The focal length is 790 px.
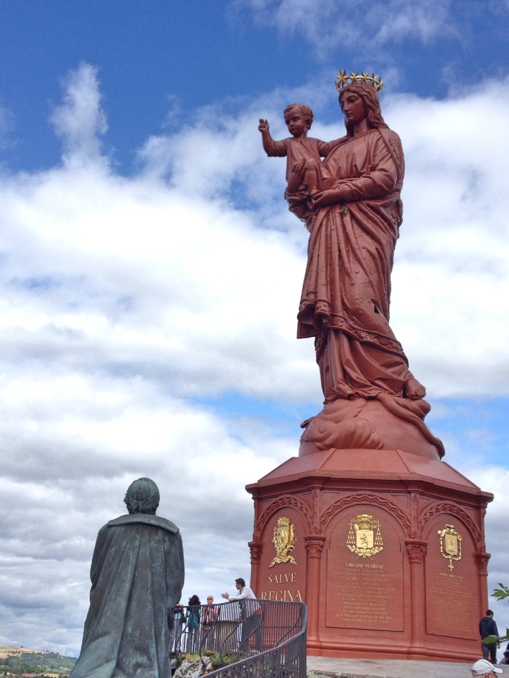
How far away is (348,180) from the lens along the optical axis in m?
18.2

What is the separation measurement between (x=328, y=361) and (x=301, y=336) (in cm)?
99

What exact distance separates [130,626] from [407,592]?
29.1 feet

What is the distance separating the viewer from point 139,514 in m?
7.00

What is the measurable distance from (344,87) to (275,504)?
10.1 meters

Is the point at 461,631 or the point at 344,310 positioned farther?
the point at 344,310

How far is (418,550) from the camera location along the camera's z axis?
47.4 ft

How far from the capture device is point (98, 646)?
252 inches

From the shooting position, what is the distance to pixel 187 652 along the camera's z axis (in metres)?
12.4

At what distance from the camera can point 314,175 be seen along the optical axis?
1839cm

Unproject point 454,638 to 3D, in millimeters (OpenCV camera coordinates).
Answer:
(3637, 5459, 14445)

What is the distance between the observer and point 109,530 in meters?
6.94

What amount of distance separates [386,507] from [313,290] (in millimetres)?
5246

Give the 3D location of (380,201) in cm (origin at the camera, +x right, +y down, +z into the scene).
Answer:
(291, -317, 1827)

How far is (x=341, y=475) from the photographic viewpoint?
49.1 feet

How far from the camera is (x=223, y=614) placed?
1236cm

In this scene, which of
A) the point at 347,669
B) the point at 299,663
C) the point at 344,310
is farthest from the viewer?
the point at 344,310

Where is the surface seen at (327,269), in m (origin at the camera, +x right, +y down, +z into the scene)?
(1.64, -1.58, 17.91)

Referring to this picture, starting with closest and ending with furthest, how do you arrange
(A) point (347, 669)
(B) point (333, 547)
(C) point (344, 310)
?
(A) point (347, 669) < (B) point (333, 547) < (C) point (344, 310)

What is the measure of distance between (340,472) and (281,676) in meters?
6.26

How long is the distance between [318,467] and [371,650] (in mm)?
3373

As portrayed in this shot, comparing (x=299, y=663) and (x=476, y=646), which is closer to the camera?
(x=299, y=663)

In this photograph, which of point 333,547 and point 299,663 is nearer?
point 299,663
